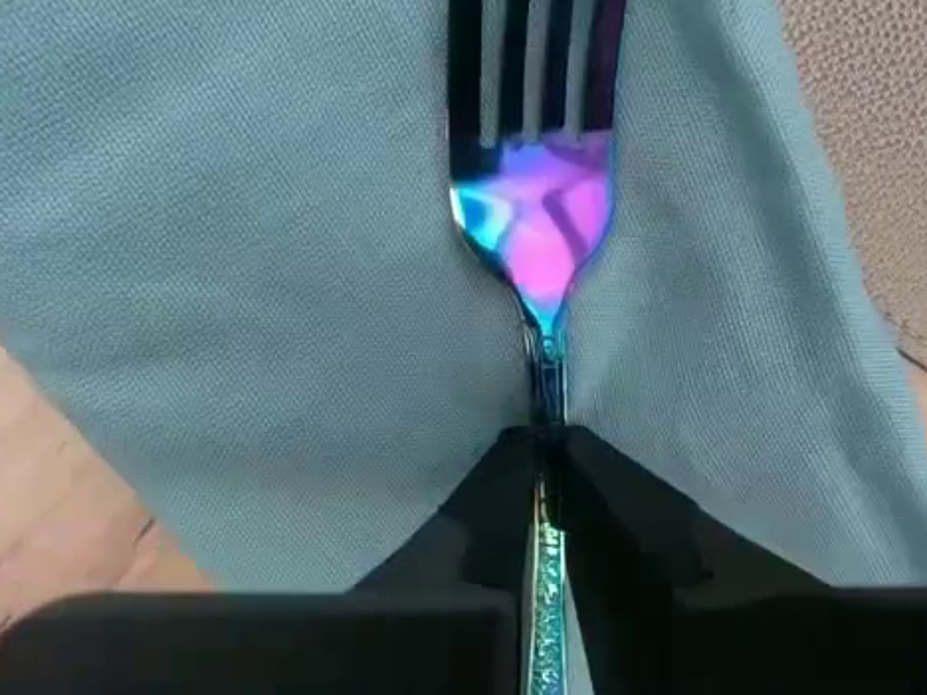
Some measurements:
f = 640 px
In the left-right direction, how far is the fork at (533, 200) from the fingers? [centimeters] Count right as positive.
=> -0.3
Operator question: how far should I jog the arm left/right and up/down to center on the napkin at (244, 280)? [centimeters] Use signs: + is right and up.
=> -4.8, +3.1
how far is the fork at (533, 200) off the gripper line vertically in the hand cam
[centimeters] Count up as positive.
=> +4.3
